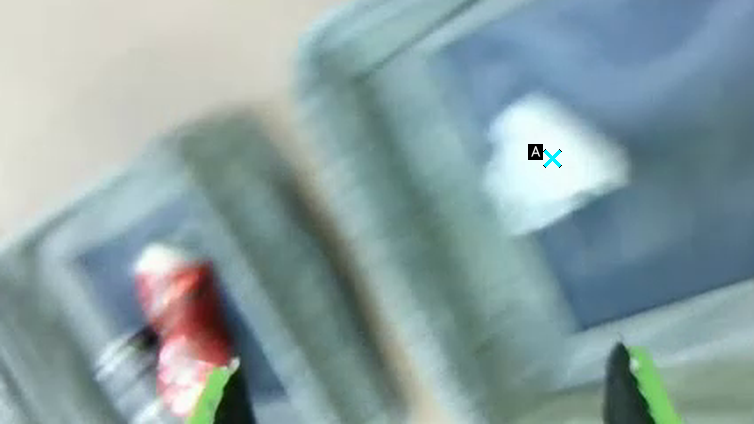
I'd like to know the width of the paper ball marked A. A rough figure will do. The physical width of the paper ball marked A comes out to 6 centimeters.
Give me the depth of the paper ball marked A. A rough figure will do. In camera coordinates, the paper ball marked A has a depth of 29 centimeters.
